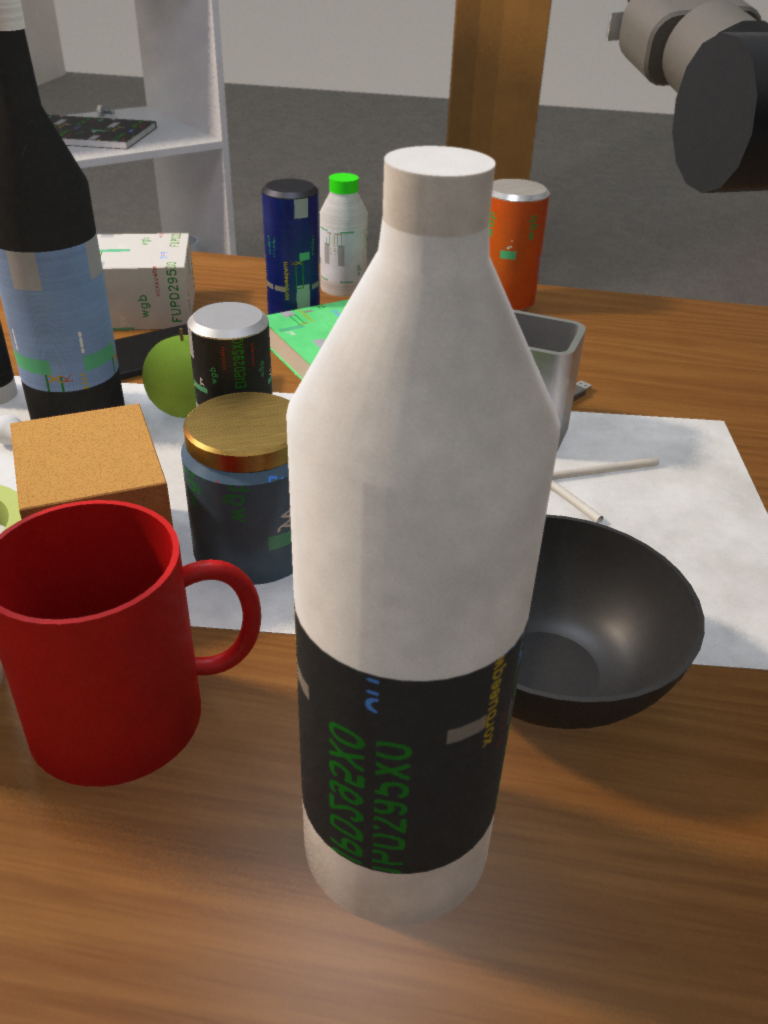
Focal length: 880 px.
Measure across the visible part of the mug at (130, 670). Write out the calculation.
Physical size ~ 13.9 cm
Opposite edges: (130, 503), (130, 780)
Size in pixels = 780 - 503 = 277 px
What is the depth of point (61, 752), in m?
0.42
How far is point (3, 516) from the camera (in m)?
0.60
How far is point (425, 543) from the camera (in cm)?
25.9
